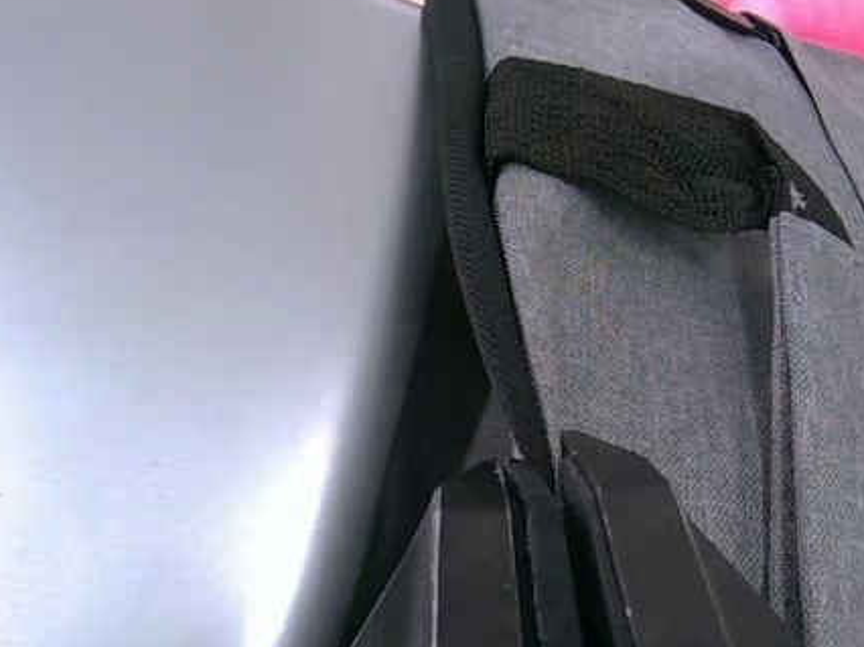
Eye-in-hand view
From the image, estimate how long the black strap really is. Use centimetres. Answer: 5.0
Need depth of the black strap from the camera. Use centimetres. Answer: 12.9
